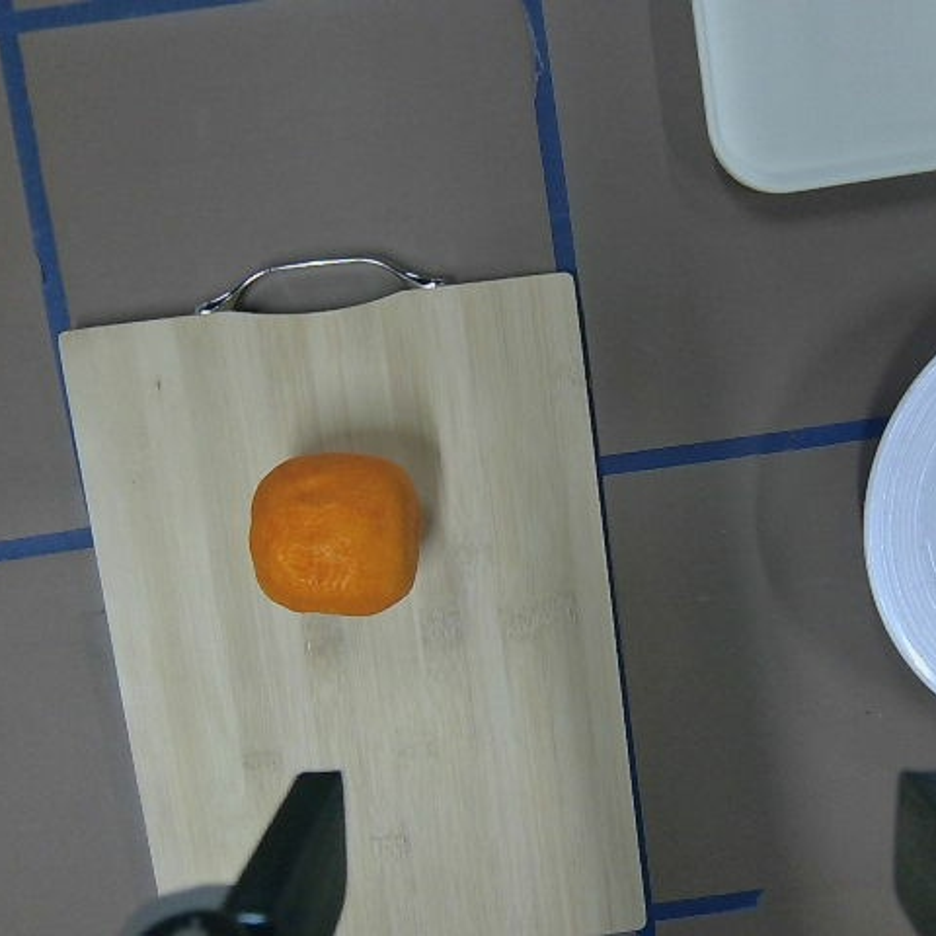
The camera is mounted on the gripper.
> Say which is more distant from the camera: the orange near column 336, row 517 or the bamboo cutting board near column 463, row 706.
bamboo cutting board
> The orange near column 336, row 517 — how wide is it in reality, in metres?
0.07
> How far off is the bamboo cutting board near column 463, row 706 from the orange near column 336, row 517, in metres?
0.13
